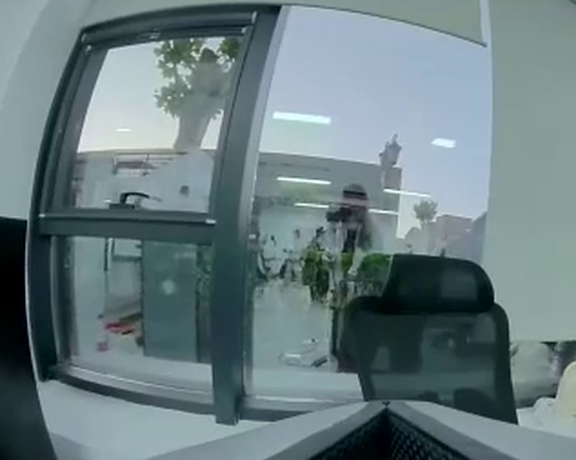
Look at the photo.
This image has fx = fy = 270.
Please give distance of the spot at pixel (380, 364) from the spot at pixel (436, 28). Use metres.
1.241

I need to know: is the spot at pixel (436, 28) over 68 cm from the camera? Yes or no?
yes

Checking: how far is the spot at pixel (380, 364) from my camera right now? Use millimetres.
622

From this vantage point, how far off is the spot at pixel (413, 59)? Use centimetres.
91.2

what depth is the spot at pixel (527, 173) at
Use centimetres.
76.7

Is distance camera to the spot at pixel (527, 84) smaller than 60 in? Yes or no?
yes

